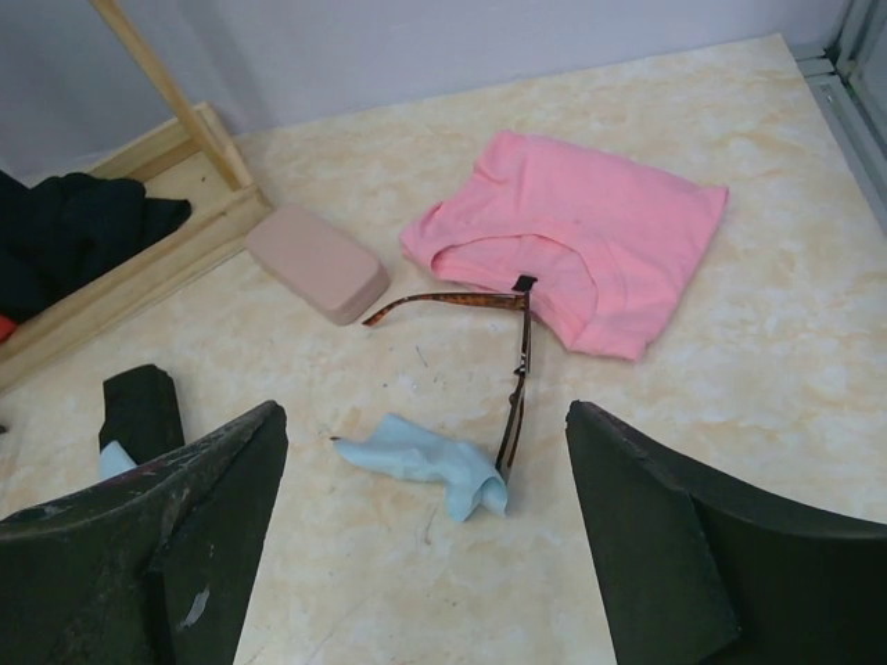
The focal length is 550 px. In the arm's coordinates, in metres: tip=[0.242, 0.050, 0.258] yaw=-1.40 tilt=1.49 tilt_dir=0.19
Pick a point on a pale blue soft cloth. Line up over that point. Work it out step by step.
Pale blue soft cloth: pixel (402, 449)
Spot straight below the gripper: (527, 585)
Gap right in the picture ≈ -0.077 m
Gap up in the picture ≈ 0.087 m
Picture right, in the arm's axes = (cos(yaw), sin(yaw)) = (cos(-1.40), sin(-1.40)) = (0.170, -0.985)
Picture up, in the arm's axes = (-sin(yaw), cos(yaw)) = (0.985, 0.170)
Move = gap right × picture right + gap up × picture up = -0.077 × (0.170, -0.985) + 0.087 × (0.985, 0.170) = (0.073, 0.091) m
Target = tip + move = (0.242, 0.050) + (0.073, 0.091) = (0.315, 0.141) m
Length of the move = √(0.073² + 0.091²) = 0.117 m
Lined up to begin with (within 0.02 m)? 0.117 ≥ 0.02, so no
